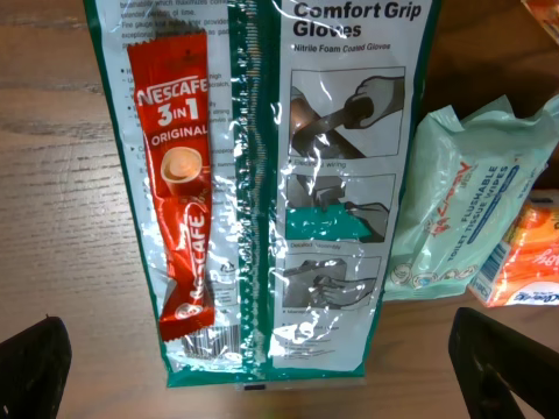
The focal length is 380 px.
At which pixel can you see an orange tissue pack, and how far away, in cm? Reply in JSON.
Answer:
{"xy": [551, 251], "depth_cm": 22.2}

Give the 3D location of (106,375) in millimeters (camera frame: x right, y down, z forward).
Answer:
(-122, 117, 256)

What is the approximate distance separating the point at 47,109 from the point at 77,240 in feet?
0.235

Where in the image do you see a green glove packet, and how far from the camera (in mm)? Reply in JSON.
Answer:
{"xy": [331, 175], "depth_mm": 178}

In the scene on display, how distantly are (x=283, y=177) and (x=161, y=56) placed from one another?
2.94 inches

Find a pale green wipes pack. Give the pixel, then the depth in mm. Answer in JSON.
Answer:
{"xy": [471, 199], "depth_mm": 189}

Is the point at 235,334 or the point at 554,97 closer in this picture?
the point at 554,97

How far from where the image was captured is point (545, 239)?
0.712ft

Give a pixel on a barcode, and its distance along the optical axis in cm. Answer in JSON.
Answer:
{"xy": [220, 341], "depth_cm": 23.3}

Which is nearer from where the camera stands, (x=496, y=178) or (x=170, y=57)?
(x=170, y=57)

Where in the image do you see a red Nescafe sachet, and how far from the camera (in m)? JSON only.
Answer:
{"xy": [178, 185], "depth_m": 0.164}

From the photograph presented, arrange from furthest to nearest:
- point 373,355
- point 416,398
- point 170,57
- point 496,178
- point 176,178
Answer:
point 416,398 > point 373,355 > point 496,178 > point 176,178 > point 170,57

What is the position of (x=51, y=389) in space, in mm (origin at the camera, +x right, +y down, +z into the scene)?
(-53, 42, 84)

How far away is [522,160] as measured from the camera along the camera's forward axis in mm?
183

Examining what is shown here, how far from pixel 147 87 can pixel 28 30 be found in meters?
0.058

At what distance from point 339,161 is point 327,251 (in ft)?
0.171

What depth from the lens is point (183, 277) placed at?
7.51 inches

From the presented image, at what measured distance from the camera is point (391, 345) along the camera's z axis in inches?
11.59

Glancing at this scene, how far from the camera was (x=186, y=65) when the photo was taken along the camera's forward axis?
0.143 m

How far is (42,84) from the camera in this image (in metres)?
0.153

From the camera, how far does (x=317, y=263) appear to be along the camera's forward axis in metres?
0.206

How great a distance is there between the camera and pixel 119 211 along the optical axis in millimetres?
192
